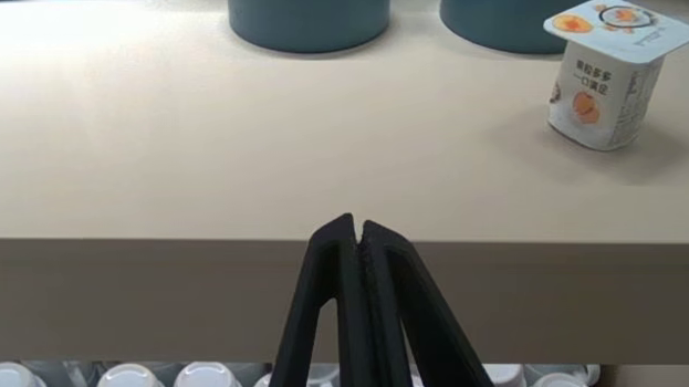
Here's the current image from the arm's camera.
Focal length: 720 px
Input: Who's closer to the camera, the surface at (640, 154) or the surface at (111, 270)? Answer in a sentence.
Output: The surface at (111, 270) is closest.
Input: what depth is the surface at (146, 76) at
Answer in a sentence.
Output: The camera is 47.8 centimeters from the surface at (146, 76).
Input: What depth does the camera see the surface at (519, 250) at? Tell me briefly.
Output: About 36.0 centimeters from the camera.
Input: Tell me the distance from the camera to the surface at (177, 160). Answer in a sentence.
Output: It's roughly 40.1 centimeters from the lens.
